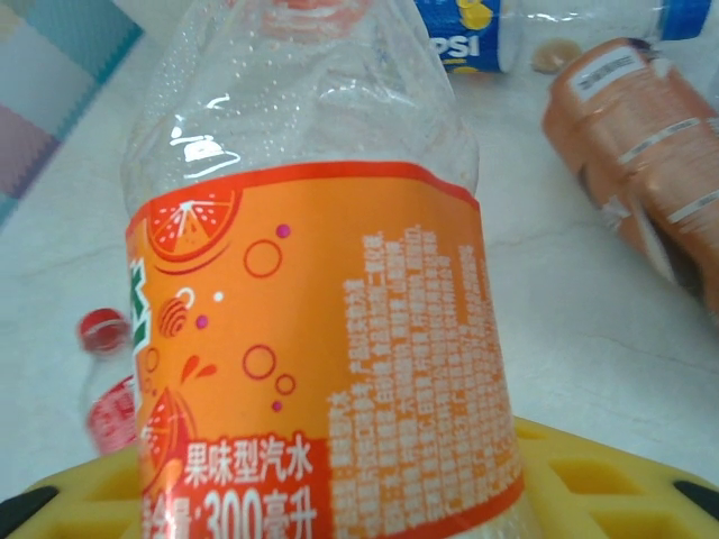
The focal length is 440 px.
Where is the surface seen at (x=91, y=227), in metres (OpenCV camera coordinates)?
(-0.244, -0.041, 0.407)

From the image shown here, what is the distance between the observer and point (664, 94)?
17.9cm

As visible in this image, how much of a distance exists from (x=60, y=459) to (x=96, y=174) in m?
0.266

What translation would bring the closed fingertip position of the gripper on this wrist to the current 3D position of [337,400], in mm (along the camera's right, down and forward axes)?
(-3, -22, -48)

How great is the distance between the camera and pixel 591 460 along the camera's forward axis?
2.67 inches

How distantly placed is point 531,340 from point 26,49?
23.19 inches

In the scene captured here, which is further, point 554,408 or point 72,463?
point 72,463

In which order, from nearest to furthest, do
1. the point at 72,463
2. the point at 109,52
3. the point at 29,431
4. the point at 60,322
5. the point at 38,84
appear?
the point at 72,463 → the point at 29,431 → the point at 60,322 → the point at 38,84 → the point at 109,52

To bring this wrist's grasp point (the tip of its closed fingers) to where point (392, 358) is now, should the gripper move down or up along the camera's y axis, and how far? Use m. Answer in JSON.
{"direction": "up", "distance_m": 0.025}

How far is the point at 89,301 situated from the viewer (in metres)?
0.369

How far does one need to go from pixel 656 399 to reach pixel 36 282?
485 mm

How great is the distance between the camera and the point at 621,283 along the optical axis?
0.216m

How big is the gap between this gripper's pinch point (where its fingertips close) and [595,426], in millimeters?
155

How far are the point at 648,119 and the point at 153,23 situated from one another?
395 mm

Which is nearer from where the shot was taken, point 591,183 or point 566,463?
point 566,463

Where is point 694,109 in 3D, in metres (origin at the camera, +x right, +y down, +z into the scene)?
(0.136, -0.064, 0.174)

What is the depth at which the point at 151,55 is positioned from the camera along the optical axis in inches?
18.90

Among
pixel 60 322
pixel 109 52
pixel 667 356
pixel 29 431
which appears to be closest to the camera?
pixel 667 356

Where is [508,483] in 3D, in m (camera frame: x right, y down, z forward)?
(0.020, 0.027, 0.056)

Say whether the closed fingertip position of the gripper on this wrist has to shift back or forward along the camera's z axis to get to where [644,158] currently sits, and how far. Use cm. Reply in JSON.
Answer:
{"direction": "forward", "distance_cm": 8.5}

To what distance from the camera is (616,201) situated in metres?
0.194

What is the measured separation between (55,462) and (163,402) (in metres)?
0.358

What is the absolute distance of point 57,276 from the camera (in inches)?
15.73

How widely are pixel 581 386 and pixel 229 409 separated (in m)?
0.206

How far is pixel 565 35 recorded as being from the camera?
0.250 m

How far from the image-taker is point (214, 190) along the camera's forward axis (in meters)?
0.050

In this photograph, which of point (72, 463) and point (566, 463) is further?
point (72, 463)
